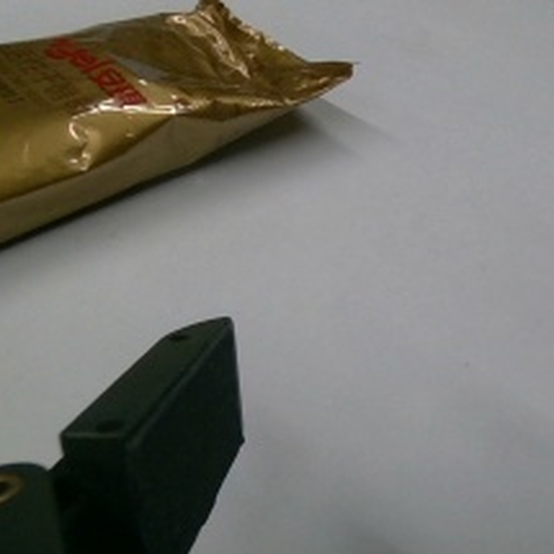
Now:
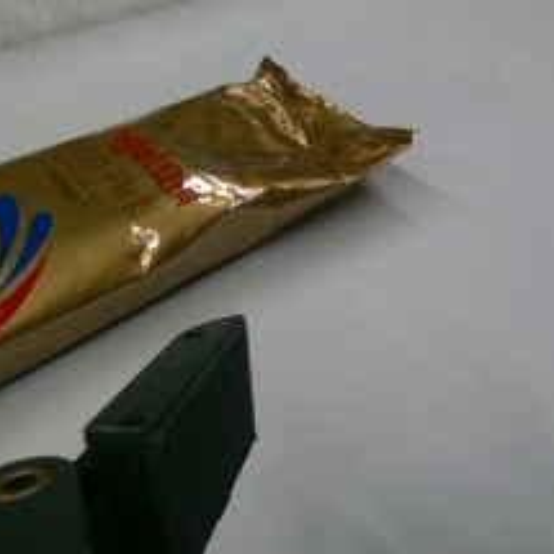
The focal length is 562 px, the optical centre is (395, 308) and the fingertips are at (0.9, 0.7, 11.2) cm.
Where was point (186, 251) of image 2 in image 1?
[130, 152]
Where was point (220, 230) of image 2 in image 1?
[164, 136]
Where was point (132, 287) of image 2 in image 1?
[74, 181]
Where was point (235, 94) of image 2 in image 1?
[176, 22]
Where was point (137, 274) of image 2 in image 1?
[78, 169]
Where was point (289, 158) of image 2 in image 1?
[231, 83]
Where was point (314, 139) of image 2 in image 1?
[256, 72]
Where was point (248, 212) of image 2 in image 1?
[192, 122]
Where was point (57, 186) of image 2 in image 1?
out of view
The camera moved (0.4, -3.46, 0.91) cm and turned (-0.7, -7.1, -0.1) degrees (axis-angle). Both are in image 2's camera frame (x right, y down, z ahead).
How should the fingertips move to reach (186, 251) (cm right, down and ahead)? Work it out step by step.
Same point in image 1: (130, 152)
Lens distortion: small
With the camera's turn undone = (130, 152) rotated by (0.7, 7.1, 0.1) degrees = (210, 152)
Parallax in y = 152 - 251 = -99 px
Pixels from centre = 152 - 308 = -156 px
Depth = (focal length · move down - pixels from centre · move ahead) / parallax = (562 · (-3.46) - (-156) · 0.91) / (-99) = (-1944.52 - (-141.96)) / (-99) = -1802.56 / (-99) = 18.2 cm
Right of the camera = (x - centre x) · depth / focal length = (186 - 395) · 18.2 / 562 = -6.8 cm
Down from the camera = (y - centre y) · depth / focal length = (251 - 308) · 18.2 / 562 = -1.8 cm
From the fingertips = (right, down, depth) - fingertips = (-6.8, -1.8, 18.2) - (0.9, 0.7, 11.2) = (-7.7, -2.5, 7.0) cm
Is that point where the fingertips would close? no
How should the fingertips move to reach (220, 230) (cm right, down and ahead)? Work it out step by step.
Same point in image 1: (164, 136)
Lens distortion: small
With the camera's turn undone = (164, 136) rotated by (0.7, 7.1, 0.1) degrees = (241, 135)
Parallax in y = 135 - 230 = -95 px
Pixels from centre = 135 - 308 = -173 px
Depth = (focal length · move down - pixels from centre · move ahead) / parallax = (562 · (-3.46) - (-173) · 0.91) / (-95) = (-1944.52 - (-157.43)) / (-95) = -1787.09 / (-95) = 18.8 cm
Right of the camera = (x - centre x) · depth / focal length = (220 - 395) · 18.8 / 562 = -5.9 cm
Down from the camera = (y - centre y) · depth / focal length = (230 - 308) · 18.8 / 562 = -2.6 cm
From the fingertips = (right, down, depth) - fingertips = (-5.9, -2.6, 18.8) - (0.9, 0.7, 11.2) = (-6.8, -3.3, 7.6) cm
Is that point where the fingertips would close? no
